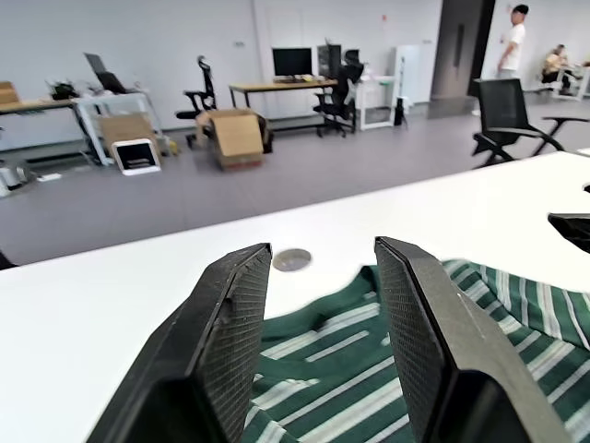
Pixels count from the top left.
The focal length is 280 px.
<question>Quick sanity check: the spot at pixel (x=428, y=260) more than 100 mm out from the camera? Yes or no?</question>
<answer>No</answer>
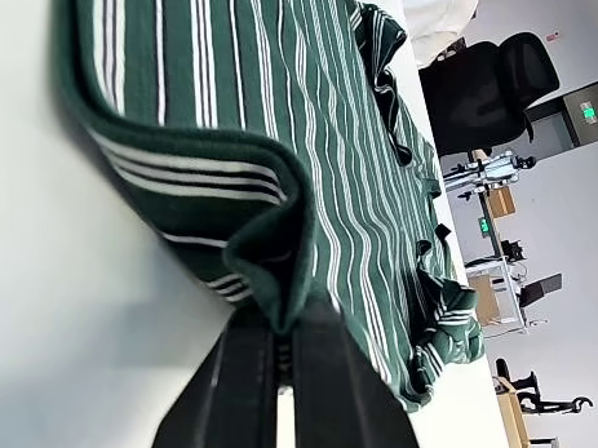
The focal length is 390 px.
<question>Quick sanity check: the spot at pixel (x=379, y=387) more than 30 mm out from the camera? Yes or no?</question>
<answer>Yes</answer>
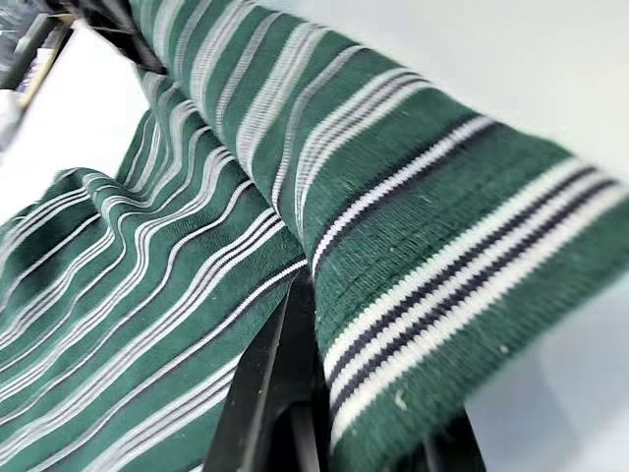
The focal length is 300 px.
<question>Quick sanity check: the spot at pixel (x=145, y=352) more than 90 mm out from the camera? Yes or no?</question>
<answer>Yes</answer>
